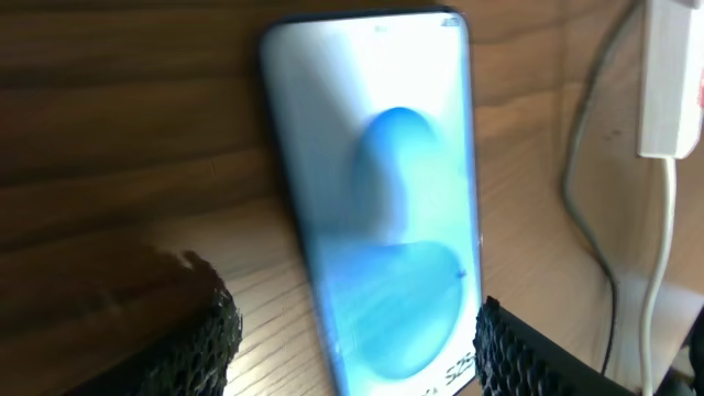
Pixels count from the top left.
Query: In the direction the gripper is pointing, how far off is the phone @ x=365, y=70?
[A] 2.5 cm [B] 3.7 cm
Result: B
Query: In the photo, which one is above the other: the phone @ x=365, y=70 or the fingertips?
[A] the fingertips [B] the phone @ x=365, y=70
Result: B
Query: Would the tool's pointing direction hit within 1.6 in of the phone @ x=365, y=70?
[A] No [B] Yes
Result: A
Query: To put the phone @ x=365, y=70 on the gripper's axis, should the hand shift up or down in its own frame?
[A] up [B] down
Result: A
